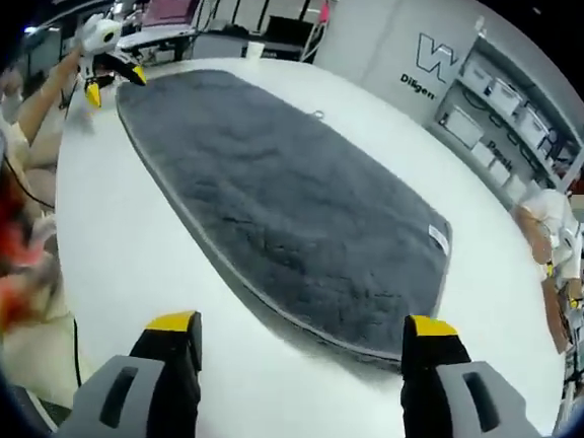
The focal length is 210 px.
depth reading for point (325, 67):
2.23 metres
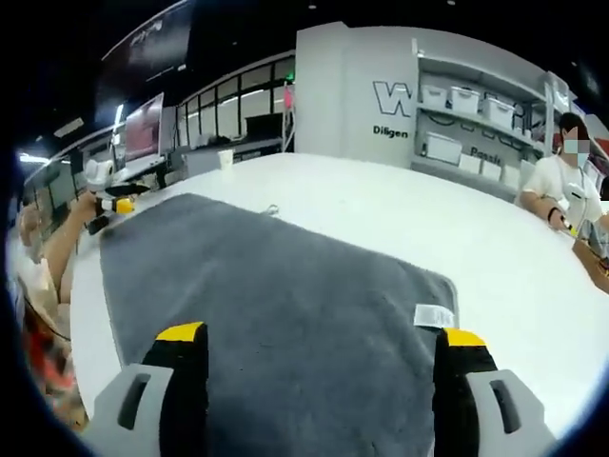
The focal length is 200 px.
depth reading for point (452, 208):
0.45 metres
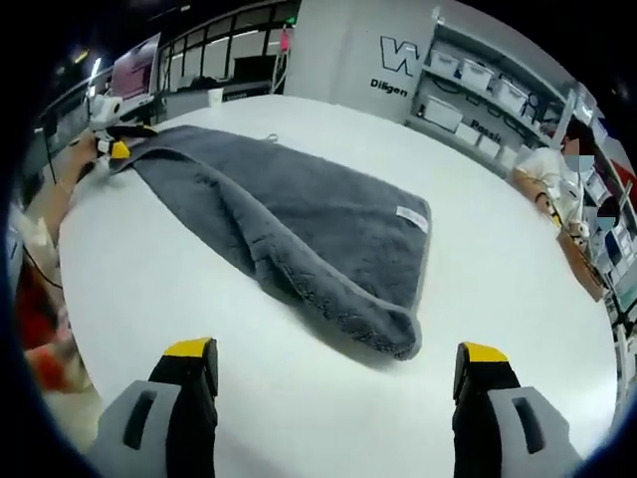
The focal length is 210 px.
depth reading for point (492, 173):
0.70 metres
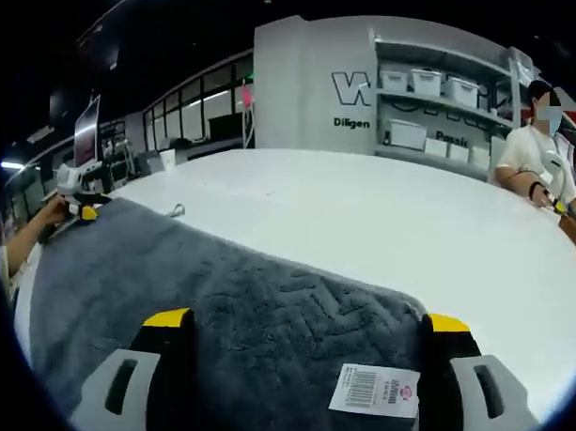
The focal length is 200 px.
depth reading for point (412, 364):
0.07 metres
